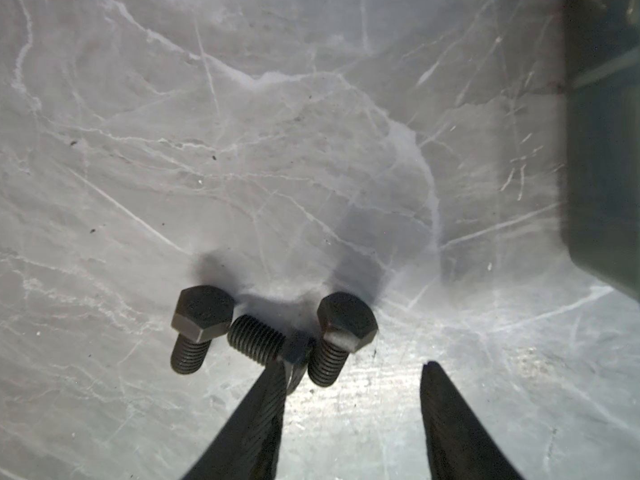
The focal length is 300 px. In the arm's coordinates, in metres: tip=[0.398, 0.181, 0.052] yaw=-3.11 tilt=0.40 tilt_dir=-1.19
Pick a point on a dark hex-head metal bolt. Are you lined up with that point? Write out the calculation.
Dark hex-head metal bolt: pixel (202, 319)
Where the gripper would land: (356, 348)
Offset right in the picture ≈ -0.061 m
Offset up in the picture ≈ 0.006 m
Picture right, in the arm's axes = (cos(yaw), sin(yaw)) = (cos(-3.11), sin(-3.11)) = (-1.000, -0.032)
Picture up, in the arm's axes = (-sin(yaw), cos(yaw)) = (0.032, -1.000)
Move = offset right × picture right + offset up × picture up = -0.061 × (-1.000, -0.032) + 0.006 × (0.032, -1.000) = (0.061, -0.004) m
New position = tip + move = (0.398, 0.181) + (0.061, -0.004) = (0.459, 0.177) m
Length of the move = √(0.061² + (-0.004)²) = 0.061 m
Lined up (within 0.02 m)? 0.061 ≥ 0.02, so no
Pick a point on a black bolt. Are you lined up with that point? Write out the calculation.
Black bolt: pixel (253, 337)
Where the gripper would land: (356, 348)
Offset right in the picture ≈ -0.043 m
Offset up in the picture ≈ -0.004 m
Picture right, in the arm's axes = (cos(yaw), sin(yaw)) = (cos(-3.11), sin(-3.11)) = (-1.000, -0.032)
Picture up, in the arm's axes = (-sin(yaw), cos(yaw)) = (0.032, -1.000)
Move = offset right × picture right + offset up × picture up = -0.043 × (-1.000, -0.032) + (-0.004) × (0.032, -1.000) = (0.043, 0.005) m
New position = tip + move = (0.398, 0.181) + (0.043, 0.005) = (0.441, 0.186) m
Length of the move = √(0.043² + 0.005²) = 0.043 m
Lined up (within 0.02 m)? 0.043 ≥ 0.02, so no
